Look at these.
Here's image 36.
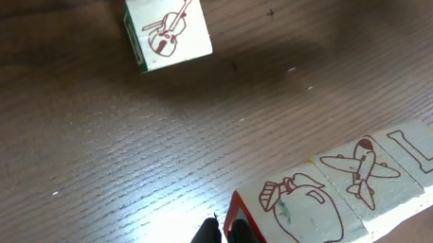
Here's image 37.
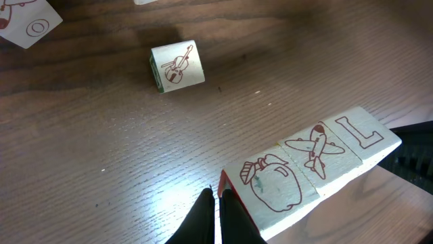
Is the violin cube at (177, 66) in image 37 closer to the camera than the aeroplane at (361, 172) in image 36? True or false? False
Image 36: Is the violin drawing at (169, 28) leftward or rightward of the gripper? Left
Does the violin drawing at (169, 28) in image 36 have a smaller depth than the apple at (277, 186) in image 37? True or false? False
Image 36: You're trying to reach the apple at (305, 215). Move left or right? Right
